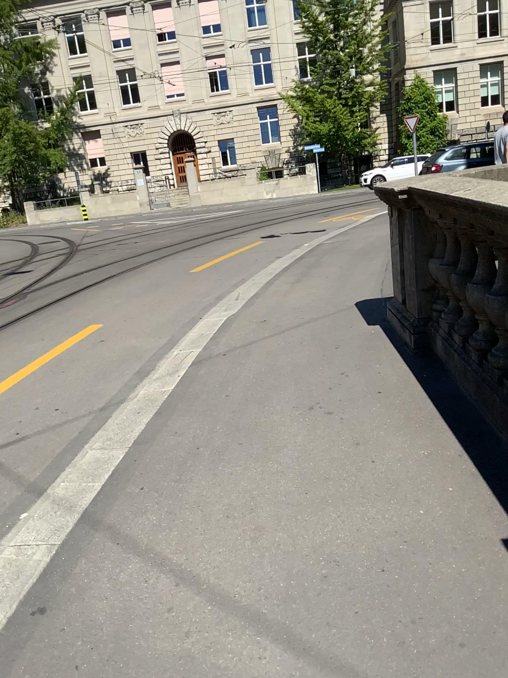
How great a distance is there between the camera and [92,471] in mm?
2789

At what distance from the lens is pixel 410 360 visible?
367 cm

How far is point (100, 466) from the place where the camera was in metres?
2.83

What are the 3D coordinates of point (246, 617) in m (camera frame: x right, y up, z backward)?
(-0.03, -0.87, -1.76)

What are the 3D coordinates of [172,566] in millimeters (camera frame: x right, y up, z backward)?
(-300, -830, -2039)

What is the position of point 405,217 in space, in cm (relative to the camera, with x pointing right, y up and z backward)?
(96, 76, -360)

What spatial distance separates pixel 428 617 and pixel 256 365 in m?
2.35

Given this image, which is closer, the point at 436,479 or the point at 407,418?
the point at 436,479

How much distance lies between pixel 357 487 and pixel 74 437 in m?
1.91

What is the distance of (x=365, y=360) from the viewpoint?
374 centimetres

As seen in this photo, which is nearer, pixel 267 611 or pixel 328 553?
pixel 267 611

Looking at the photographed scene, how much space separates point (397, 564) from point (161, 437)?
5.04 feet

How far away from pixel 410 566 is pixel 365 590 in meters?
0.18

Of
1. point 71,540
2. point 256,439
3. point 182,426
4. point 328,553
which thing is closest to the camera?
point 328,553

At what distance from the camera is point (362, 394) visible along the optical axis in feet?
10.6

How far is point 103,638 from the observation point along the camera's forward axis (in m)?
1.77

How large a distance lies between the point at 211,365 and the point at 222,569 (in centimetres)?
209

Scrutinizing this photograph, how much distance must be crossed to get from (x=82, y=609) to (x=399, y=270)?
9.43 feet

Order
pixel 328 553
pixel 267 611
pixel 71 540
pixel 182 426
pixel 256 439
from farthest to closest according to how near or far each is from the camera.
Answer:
pixel 182 426 > pixel 256 439 > pixel 71 540 > pixel 328 553 > pixel 267 611

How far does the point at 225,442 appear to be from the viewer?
2.90 m

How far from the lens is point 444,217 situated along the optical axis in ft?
9.63

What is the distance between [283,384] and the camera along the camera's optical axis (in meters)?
3.51

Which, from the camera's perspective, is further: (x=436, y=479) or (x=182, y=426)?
(x=182, y=426)
